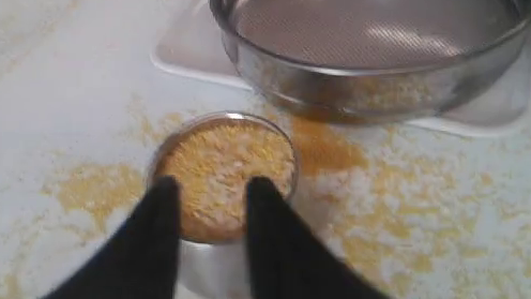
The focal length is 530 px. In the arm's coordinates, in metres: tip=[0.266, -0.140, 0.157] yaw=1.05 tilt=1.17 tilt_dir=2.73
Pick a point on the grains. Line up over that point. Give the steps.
Grains: at (224, 155)
Where the gripper would land: below the picture
Gap right in the picture ~ -0.013 m
Gap up in the picture ~ 0.077 m
Picture right, in the arm's axes = (cos(yaw), sin(yaw)) = (cos(1.05), sin(1.05)) = (0.498, 0.867)
Picture up, in the arm's axes = (-sin(yaw), cos(yaw)) = (-0.867, 0.498)
Move = gap right * picture right + gap up * picture up = -0.013 * (0.498, 0.867) + 0.077 * (-0.867, 0.498) = (-0.073, 0.027) m
Goal = tip + move = (0.266, -0.140) + (-0.073, 0.027) = (0.193, -0.113) m
Length of the move = sqrt((-0.073)**2 + 0.027**2) = 0.078 m
Lined up to begin with (within 0.02 m)? 0.078 >= 0.02, so no
